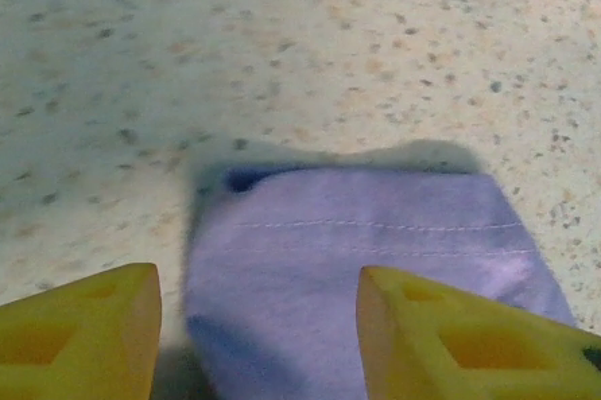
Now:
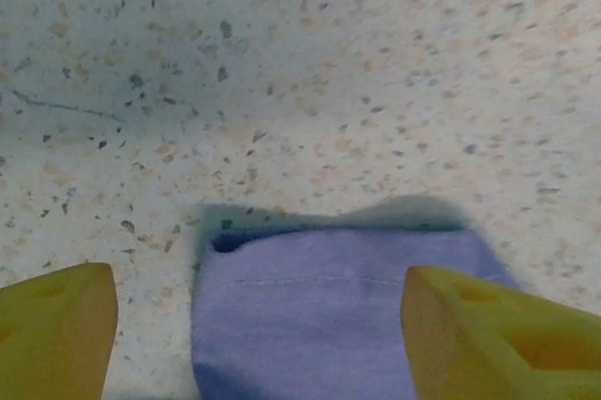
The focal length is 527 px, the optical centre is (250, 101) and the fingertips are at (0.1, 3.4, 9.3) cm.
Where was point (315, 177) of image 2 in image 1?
[341, 99]
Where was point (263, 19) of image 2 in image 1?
out of view
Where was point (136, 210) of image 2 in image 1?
[139, 118]
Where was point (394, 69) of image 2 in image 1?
out of view
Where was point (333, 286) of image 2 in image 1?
[343, 232]
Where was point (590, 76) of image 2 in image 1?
out of view
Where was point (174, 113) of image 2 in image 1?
[194, 6]
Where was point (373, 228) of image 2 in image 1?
[392, 167]
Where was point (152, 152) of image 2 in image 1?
[165, 50]
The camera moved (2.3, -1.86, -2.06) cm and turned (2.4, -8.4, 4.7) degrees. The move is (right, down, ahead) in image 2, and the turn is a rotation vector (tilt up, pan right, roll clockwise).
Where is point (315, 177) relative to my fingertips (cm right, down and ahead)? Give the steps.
In image 1: (341, 99)
Lens distortion: small
Without the rotation = (341, 99) rotated by (-2.4, 8.4, -4.7) degrees = (424, 110)
Shift in x = 424 − 315 = 109 px
Pixels from centre = 424 − 250 = 174 px
Depth = (focal length × move right − pixels from centre × move ahead) / shift = (527 × 2.3 − 174 × (-2.06)) / 109 = (1212.1 − (-358.44)) / 109 = 1570.54 / 109 = 14.4 cm
Right of the camera = (x − centre x) × depth / focal length = (315 − 250) × 14.4 / 527 = 1.8 cm
Down from the camera = (y − centre y) × depth / focal length = (177 − 101) × 14.4 / 527 = 2.1 cm
Offset = (right, down, depth) − fingertips = (1.8, 2.1, 14.4) − (0.1, 3.4, 9.3) = (1.7, -1.3, 5.1) cm
Would the fingertips close on that exact spot? no
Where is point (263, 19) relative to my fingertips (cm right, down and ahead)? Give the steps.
In image 1: out of view, so can't triangulate
Depth by eye ≈ 13.9 cm
Right of the camera = (x − centre x) × depth / focal length = (263 − 250) × 13.9 / 527 = 0.3 cm
Down from the camera = (y − centre y) × depth / focal length = (19 − 101) × 13.9 / 527 = -2.2 cm
Offset = (right, down, depth) − fingertips = (0.3, -2.2, 13.9) − (0.1, 3.4, 9.3) = (0.2, -5.6, 4.6) cm
Would the fingertips close on that exact spot? no
